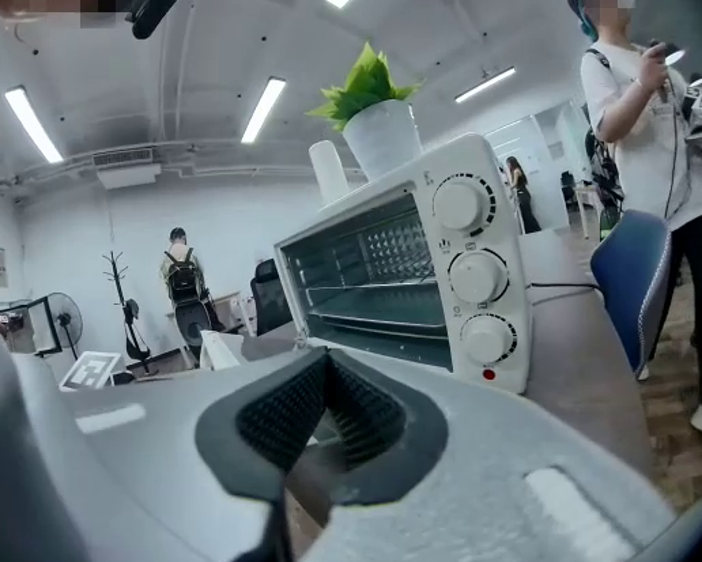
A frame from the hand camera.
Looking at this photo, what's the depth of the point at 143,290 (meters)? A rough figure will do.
2.28 m
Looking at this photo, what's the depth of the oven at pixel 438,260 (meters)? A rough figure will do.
0.18 m
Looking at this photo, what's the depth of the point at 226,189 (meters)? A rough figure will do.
3.11 m
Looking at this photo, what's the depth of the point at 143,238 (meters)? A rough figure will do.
2.27 m
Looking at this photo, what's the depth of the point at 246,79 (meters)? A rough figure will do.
1.82 m
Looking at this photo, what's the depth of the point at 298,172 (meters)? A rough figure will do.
3.84 m
